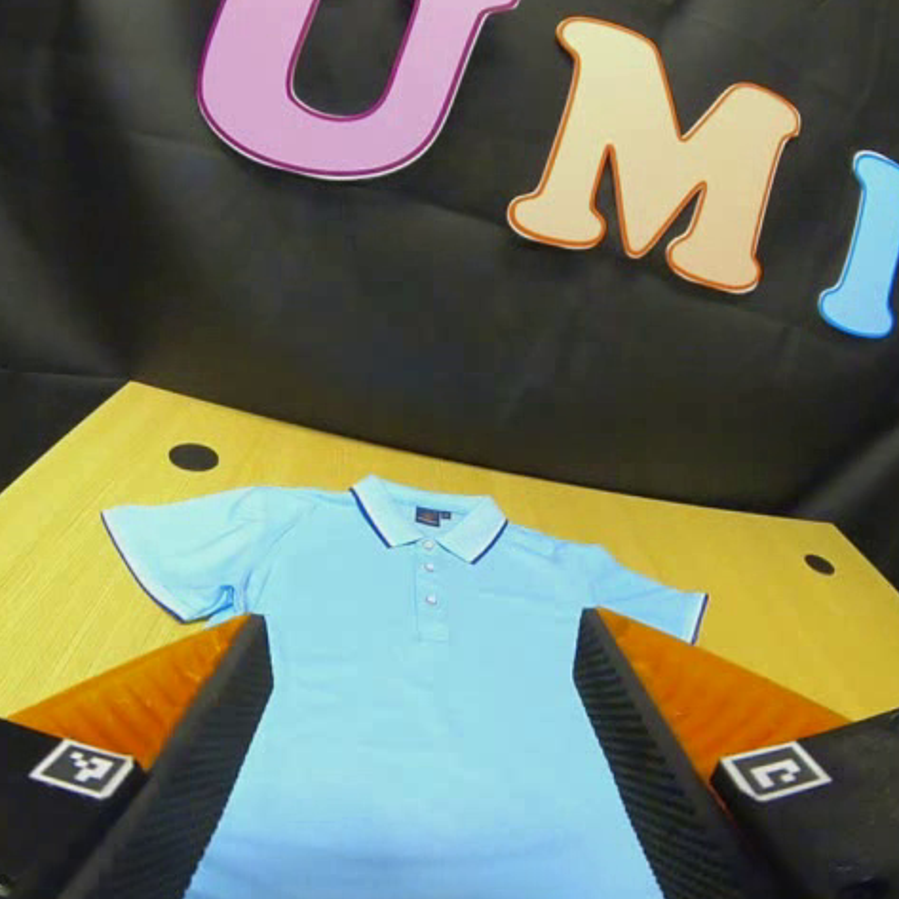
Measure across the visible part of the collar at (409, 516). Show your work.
Actual span: about 14.1 cm
Edges: (360, 507), (500, 533)
Apparent span = sqrt((500 - 360)^2 + (533 - 507)^2) = 142 px
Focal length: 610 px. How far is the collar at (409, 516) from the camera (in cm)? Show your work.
Distance = focal length * actual span / apparent span = 610 * 14.1 / 142 = 60.6 cm
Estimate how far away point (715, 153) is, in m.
0.59
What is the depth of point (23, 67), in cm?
49.4
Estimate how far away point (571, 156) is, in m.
0.59
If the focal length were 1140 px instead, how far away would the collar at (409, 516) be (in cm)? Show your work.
Distance = focal length * actual span / apparent span = 1140 * 14.1 / 142 = 113.2 cm
